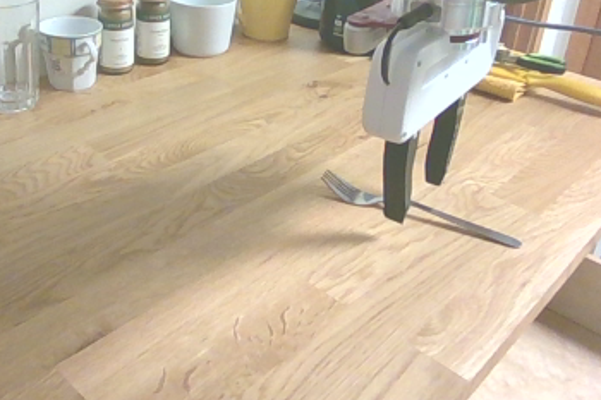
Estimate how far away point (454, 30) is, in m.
0.528
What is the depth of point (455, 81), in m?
0.567
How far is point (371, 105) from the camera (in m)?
0.509
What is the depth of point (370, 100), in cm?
50.9
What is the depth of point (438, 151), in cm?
63.1
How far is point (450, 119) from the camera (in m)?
0.613
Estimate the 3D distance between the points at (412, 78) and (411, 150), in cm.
8.7
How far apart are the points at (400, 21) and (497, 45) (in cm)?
18.7
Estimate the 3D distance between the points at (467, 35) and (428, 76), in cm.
5.0
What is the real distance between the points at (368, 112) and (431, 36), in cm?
7.4
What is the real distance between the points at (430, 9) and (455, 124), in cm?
15.4
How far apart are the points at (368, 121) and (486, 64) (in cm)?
17.8
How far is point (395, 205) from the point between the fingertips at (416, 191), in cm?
3.9
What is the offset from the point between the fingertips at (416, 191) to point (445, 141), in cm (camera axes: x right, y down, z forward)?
2.7, -4.7, 0.0
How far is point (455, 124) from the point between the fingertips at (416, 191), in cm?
7.2
